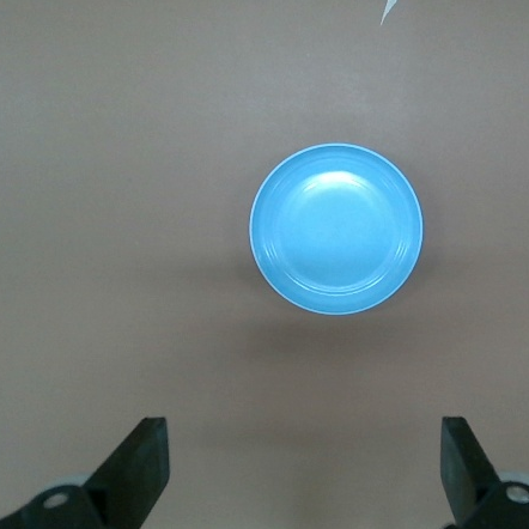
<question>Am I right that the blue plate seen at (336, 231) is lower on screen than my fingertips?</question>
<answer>no</answer>
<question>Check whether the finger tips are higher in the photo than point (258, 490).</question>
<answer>yes</answer>
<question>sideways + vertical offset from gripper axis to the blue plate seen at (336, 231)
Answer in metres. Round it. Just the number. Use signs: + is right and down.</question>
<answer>0.01, -0.05</answer>
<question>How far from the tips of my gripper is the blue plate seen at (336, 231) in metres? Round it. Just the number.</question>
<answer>0.40</answer>
